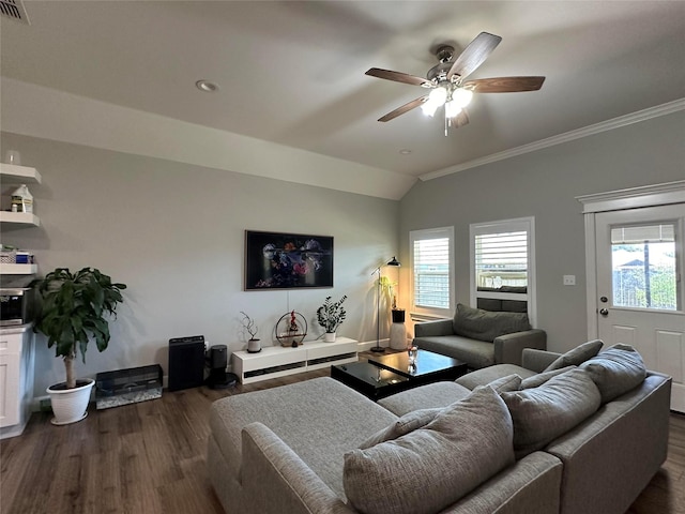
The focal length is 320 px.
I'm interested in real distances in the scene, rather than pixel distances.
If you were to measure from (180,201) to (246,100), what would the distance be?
156 cm

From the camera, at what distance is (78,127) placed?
3135mm

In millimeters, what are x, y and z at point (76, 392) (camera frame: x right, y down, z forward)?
(-2332, 1187, 2785)

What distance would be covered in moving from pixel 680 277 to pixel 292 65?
3932 millimetres

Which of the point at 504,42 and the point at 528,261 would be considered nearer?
the point at 504,42

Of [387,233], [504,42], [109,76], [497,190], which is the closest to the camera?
[504,42]

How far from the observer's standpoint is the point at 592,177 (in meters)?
3.52

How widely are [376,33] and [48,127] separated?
3.21 metres

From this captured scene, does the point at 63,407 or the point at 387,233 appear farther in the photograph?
the point at 387,233

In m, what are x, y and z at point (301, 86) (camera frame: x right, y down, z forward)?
(-0.35, -1.46, 2.71)

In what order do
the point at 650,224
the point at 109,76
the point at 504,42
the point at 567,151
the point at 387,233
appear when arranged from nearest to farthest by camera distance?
the point at 504,42, the point at 109,76, the point at 650,224, the point at 567,151, the point at 387,233

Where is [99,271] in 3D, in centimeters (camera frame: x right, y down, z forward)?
(-248, 15, 324)

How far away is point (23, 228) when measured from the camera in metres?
3.02

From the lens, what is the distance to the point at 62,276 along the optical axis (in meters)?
2.98

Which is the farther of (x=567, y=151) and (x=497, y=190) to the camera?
(x=497, y=190)

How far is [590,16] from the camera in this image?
76.8 inches

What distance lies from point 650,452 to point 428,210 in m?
3.95

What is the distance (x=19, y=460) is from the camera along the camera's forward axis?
224cm

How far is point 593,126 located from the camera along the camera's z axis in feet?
11.3

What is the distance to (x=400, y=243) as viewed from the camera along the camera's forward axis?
577 centimetres

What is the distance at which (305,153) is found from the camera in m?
4.29

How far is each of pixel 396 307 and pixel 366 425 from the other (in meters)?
4.07

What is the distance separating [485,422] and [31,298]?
12.4 feet
